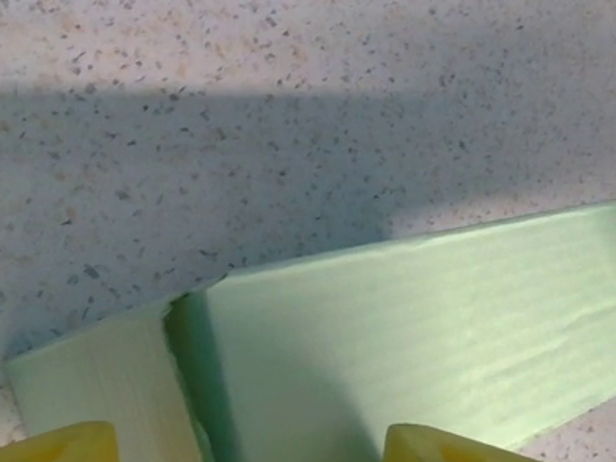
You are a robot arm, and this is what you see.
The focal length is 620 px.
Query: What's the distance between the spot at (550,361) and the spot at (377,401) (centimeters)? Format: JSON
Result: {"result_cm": 4.7}
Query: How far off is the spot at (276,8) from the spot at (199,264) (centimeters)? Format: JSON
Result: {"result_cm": 11.1}
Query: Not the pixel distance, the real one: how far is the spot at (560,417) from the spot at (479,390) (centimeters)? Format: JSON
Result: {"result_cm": 2.3}
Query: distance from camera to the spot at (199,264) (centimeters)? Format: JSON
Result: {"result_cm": 19.8}
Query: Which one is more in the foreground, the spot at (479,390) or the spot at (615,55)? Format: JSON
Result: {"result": "spot at (479,390)"}
